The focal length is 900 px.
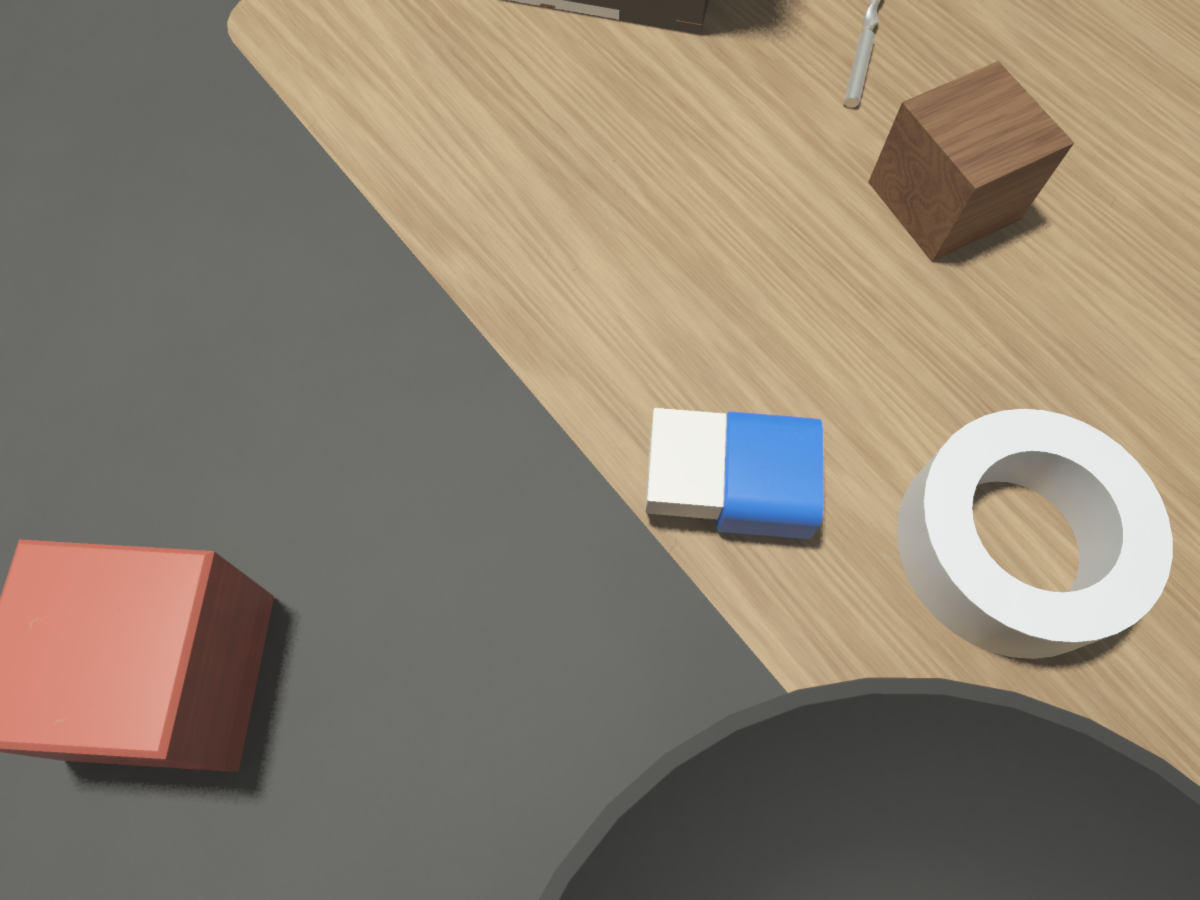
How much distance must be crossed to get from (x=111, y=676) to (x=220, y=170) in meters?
0.151

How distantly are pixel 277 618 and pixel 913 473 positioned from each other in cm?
15.3

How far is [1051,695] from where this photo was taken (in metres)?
0.198

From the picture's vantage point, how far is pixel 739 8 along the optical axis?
27.8 cm

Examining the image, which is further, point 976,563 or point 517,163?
point 517,163

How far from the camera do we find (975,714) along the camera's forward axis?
0.558ft

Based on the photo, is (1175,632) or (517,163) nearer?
(1175,632)

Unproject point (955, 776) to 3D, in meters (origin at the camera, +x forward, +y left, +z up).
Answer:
(0.176, -0.069, -0.064)

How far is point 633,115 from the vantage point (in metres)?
0.261

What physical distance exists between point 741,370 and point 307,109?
147mm

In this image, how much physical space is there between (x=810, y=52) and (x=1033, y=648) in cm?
18.2

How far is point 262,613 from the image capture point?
0.649 ft

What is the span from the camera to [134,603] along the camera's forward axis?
16.6 cm

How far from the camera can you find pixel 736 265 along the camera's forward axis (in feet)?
0.792

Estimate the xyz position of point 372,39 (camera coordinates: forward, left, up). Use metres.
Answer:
(0.272, 0.068, 0.124)

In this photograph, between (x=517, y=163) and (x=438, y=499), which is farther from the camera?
(x=517, y=163)

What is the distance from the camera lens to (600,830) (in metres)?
0.159
